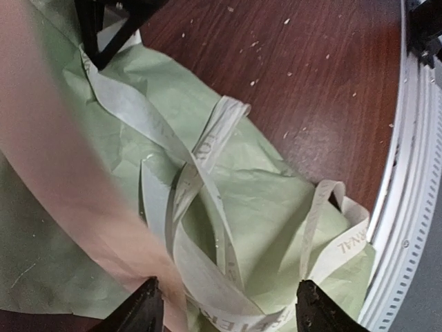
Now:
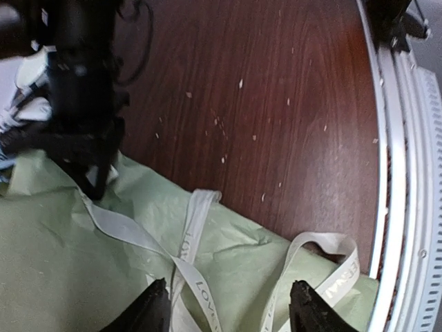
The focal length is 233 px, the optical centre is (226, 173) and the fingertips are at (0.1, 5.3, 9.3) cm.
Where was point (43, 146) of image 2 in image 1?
out of view
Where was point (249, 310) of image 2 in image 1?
[270, 247]
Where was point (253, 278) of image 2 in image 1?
[276, 210]
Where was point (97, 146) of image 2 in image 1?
out of view
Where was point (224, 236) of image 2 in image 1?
[247, 154]
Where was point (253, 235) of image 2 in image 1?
[276, 164]
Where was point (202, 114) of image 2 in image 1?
[240, 32]
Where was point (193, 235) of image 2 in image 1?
[218, 139]
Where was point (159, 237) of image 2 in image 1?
[172, 128]
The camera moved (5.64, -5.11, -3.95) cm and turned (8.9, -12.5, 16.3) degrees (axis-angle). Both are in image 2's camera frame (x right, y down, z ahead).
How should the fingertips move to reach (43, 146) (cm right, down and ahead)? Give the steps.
In image 1: out of view, so can't triangulate
Estimated depth ≈ 13.4 cm
Right of the camera ≈ -13.5 cm
Down from the camera ≈ -2.0 cm
Offset = (right, down, depth) - fingertips = (-13.5, -2.0, 13.4) - (0.1, 5.3, 9.3) = (-13.6, -7.3, 4.1) cm
Is that point where the fingertips would close? no
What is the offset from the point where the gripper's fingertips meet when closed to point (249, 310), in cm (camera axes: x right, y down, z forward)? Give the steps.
In image 1: (270, 247)
Lens distortion: large, but it has little effect on this depth
Without the rotation = (270, 247) rotated by (-8.9, 12.5, -16.3) degrees = (358, 271)
Parallax in x = 358 - 249 = 109 px
Pixels from centre = 358 - 226 = 132 px
Depth = (focal length × move right - pixels from centre × move ahead) / parallax = (233 × 5.64 - 132 × (-3.95)) / 109 = (1314.12 - (-521.4)) / 109 = 1835.52 / 109 = 16.8 cm
Right of the camera ≈ 1.9 cm
Down from the camera ≈ 11.2 cm
Offset = (right, down, depth) - fingertips = (1.9, 11.2, 16.8) - (0.1, 5.3, 9.3) = (1.8, 5.9, 7.5) cm
Is that point where the fingertips would close? no
